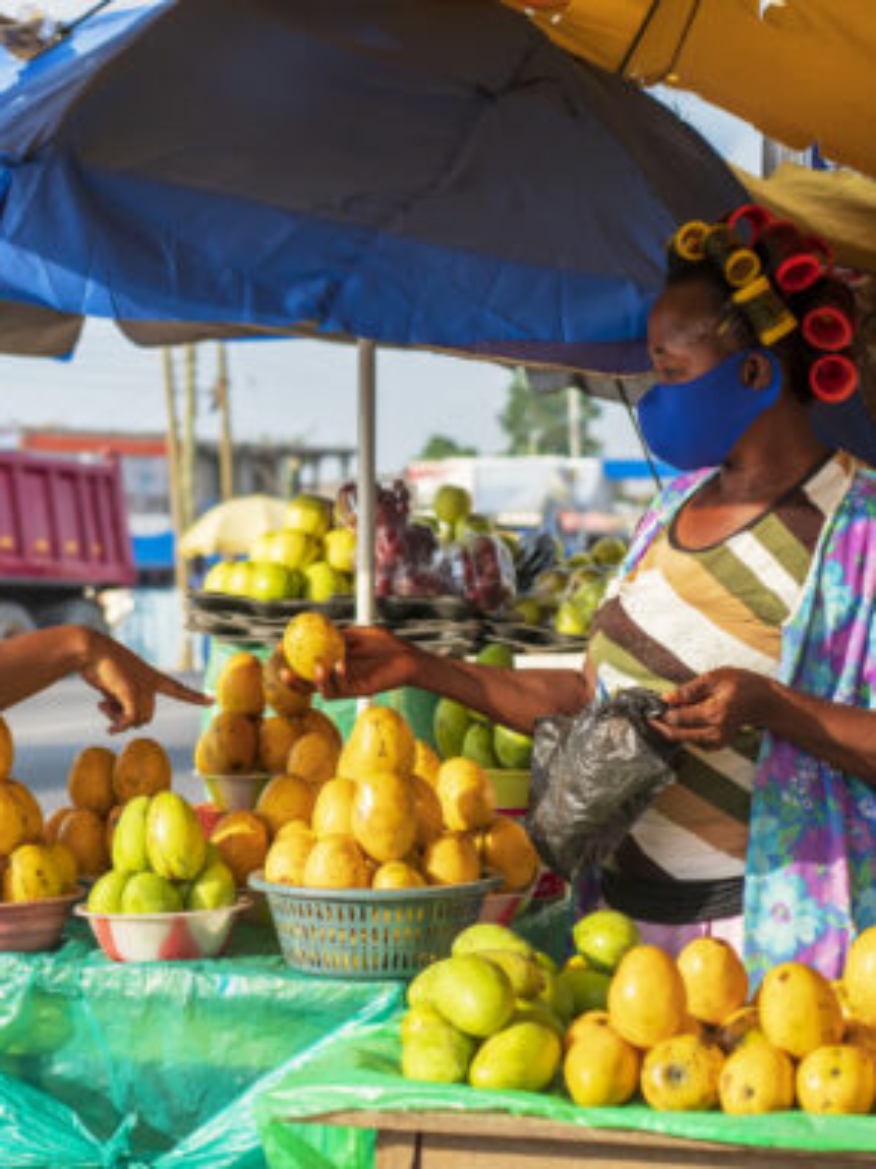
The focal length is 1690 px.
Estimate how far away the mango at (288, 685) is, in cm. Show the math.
Endpoints: (266, 659), (311, 710)
Real size ≈ 14.0 cm
Apparent size = √((311 − 266)² + (710 − 659)²) = 68 px
Distance = focal length × real size ÷ apparent size = 1690 × 14.0 ÷ 68 = 347.9 cm
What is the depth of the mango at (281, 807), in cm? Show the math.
Endpoints: (257, 805), (313, 804)
Real size ≈ 10.6 cm
Apparent size = √((313 − 257)² + (805 − 804)²) = 56 px
Distance = focal length × real size ÷ apparent size = 1690 × 10.6 ÷ 56 = 319.9 cm
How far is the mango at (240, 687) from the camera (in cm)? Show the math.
Endpoints: (240, 652), (240, 714)
Real size ≈ 13.0 cm
Apparent size = 714 − 652 = 62 px
Distance = focal length × real size ÷ apparent size = 1690 × 13.0 ÷ 62 = 354.4 cm
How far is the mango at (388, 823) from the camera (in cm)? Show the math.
Endpoints: (380, 770), (380, 864)
Real size ≈ 15.0 cm
Apparent size = 864 − 770 = 94 px
Distance = focal length × real size ÷ apparent size = 1690 × 15.0 ÷ 94 = 269.7 cm
